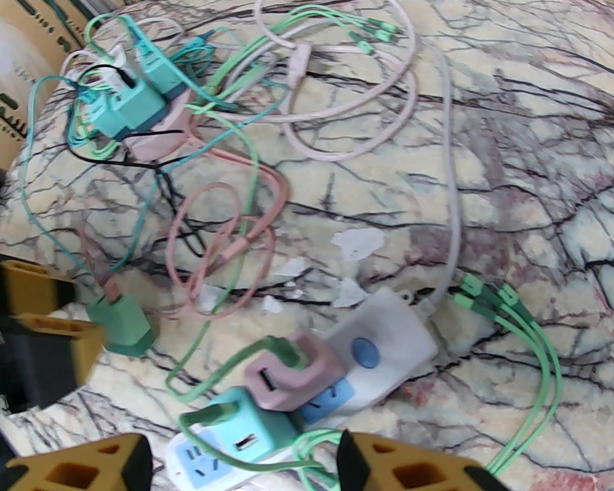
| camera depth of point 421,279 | 24.6 centimetres |
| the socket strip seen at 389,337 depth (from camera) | 21.1 centimetres |
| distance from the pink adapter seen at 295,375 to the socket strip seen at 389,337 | 6.5 centimetres |
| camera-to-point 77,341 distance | 18.2 centimetres |
